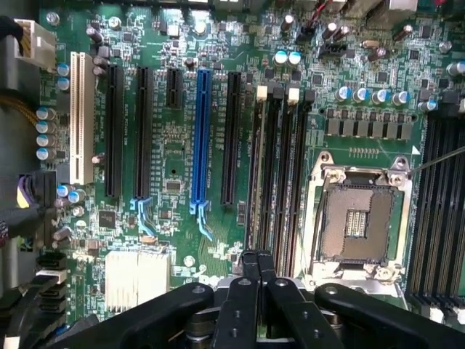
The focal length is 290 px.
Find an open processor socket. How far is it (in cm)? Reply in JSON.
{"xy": [356, 218], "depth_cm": 20.7}
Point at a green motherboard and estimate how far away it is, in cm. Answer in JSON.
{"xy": [175, 145], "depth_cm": 20.2}
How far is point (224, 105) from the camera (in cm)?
19.9
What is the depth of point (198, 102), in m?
0.19
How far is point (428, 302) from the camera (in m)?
0.20
